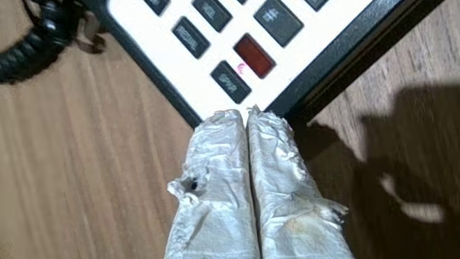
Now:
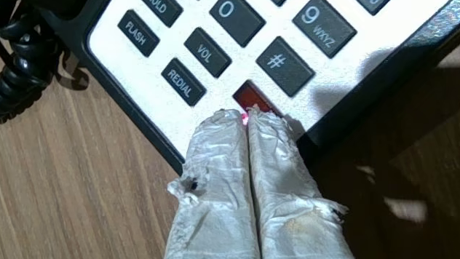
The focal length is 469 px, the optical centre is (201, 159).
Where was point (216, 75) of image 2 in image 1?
[219, 29]
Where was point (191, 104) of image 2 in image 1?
[197, 56]
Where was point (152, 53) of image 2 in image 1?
[163, 12]
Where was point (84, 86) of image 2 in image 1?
[101, 50]
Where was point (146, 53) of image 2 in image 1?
[158, 12]
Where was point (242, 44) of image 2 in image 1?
[241, 2]
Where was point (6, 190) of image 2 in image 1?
[27, 140]
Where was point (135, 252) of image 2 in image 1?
[141, 196]
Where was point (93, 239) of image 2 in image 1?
[104, 185]
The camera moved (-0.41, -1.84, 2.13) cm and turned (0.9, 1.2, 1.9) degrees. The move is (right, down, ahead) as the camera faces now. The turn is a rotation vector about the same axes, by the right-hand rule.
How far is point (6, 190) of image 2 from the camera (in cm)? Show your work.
Match in image 1: (27, 140)
Lens distortion: small
With the camera's turn undone = (27, 140) rotated by (-0.9, -1.2, -1.9) degrees = (15, 153)
Parallax in y = 153 - 190 = -37 px
Pixels from centre = 153 - 159 = -6 px
Depth = (focal length · move down - pixels from centre · move ahead) / parallax = (469 · (-1.84) - (-6) · 2.13) / (-37) = (-862.96 - (-12.78)) / (-37) = -850.18 / (-37) = 23.0 cm
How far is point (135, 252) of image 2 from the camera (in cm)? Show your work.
Match in image 1: (141, 196)
Lens distortion: small
With the camera's turn undone = (141, 196) rotated by (-0.9, -1.2, -1.9) degrees = (132, 206)
Parallax in y = 206 - 252 = -46 px
Pixels from centre = 206 - 159 = 47 px
Depth = (focal length · move down - pixels from centre · move ahead) / parallax = (469 · (-1.84) - 47 · 2.13) / (-46) = (-862.96 - 100.11) / (-46) = -963.07 / (-46) = 20.9 cm
